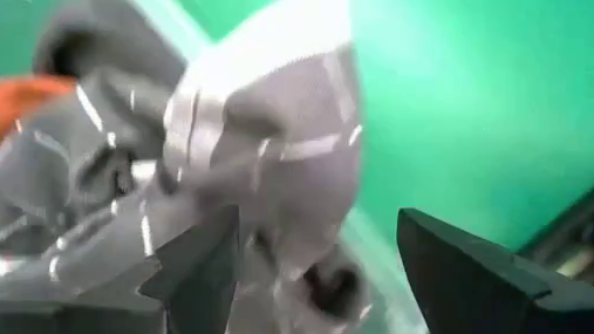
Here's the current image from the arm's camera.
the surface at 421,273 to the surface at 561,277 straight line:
3.2 cm.
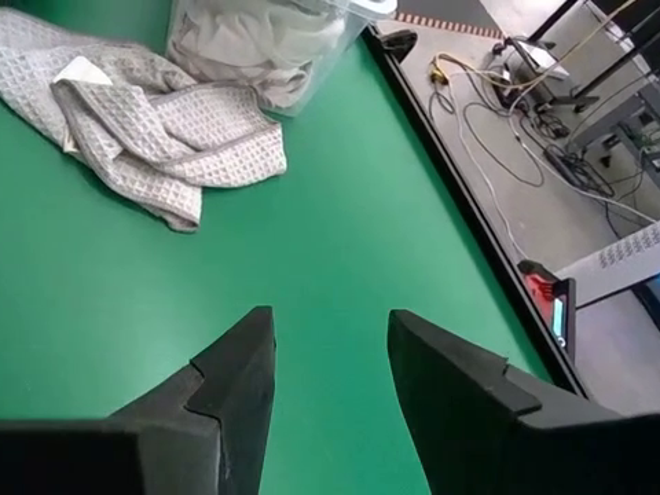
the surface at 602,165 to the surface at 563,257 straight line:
112.9 cm.
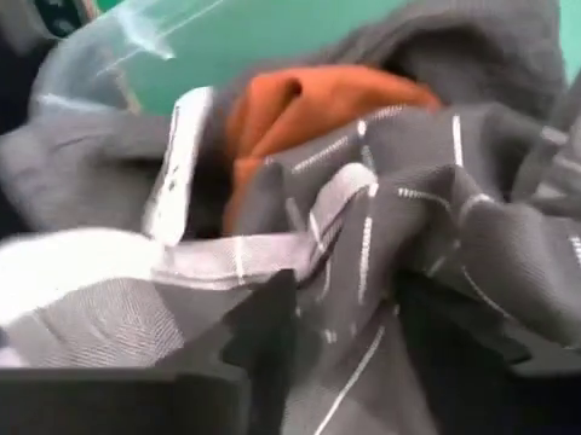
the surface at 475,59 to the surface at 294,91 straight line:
5.6 cm.
